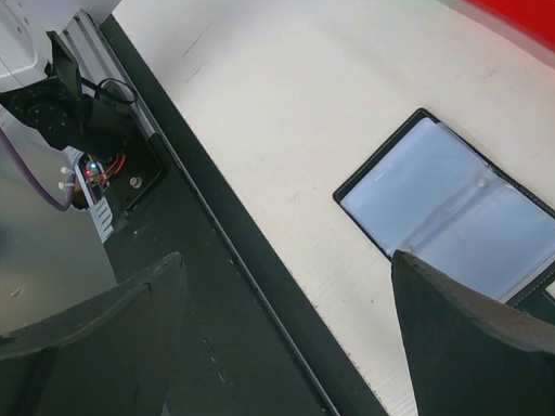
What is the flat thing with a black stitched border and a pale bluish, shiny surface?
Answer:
A black-edged case or wallet
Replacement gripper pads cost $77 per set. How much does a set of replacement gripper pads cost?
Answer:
A set of replacement gripper pads costs $77.
Which object, the black rail @ (x=217, y=302) or the point at (x=545, y=142), has more distance to the camera?
Answer:
black rail @ (x=217, y=302)
Work out how much farther the point at (x=87, y=216) lies from the camera than the point at (x=402, y=77) does. Use mm. Leave out the unit.
Answer:
173
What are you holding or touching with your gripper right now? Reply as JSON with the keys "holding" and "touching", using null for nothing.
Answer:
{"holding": null, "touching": null}
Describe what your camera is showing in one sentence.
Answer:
Two dark gripper fingers are open over a whitish tabletop where a flat, black-bordered item with a pale bluish surface lies, with a dark edge along the table, some wired equipment at the upper left and something red in the upper right corner.
